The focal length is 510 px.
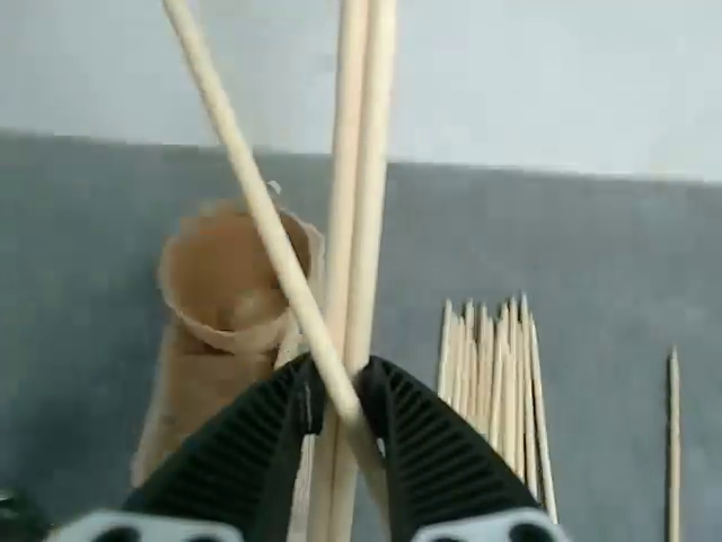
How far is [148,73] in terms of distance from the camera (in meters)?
0.469

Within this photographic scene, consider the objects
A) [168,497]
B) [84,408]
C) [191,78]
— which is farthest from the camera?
[191,78]

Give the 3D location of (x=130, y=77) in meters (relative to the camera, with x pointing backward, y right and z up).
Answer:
(-0.474, -0.226, 0.180)

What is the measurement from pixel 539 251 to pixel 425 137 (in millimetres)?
154

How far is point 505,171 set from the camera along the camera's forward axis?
0.517 meters

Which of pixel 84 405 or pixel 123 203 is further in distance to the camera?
pixel 123 203

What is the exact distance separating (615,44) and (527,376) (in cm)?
26.8

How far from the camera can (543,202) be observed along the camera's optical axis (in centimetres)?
49.4

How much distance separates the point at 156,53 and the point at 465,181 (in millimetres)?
307

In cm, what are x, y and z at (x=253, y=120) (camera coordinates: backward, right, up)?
(-50.1, -11.9, 14.8)

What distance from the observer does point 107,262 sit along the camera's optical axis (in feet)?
1.526

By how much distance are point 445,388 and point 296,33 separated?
0.312 meters

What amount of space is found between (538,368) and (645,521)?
12.2 centimetres

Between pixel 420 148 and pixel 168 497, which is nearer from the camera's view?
pixel 168 497

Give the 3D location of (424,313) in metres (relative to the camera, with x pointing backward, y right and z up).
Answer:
(-0.432, 0.043, -0.036)

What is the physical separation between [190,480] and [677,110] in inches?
19.39

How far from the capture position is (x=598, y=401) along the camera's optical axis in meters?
0.391

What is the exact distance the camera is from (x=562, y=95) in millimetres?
441

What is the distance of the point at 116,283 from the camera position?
1.484 ft

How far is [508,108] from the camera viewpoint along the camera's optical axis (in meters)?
0.458

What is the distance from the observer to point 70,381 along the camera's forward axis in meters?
0.402

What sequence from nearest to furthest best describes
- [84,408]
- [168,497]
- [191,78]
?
[168,497], [84,408], [191,78]

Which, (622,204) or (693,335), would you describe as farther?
(622,204)
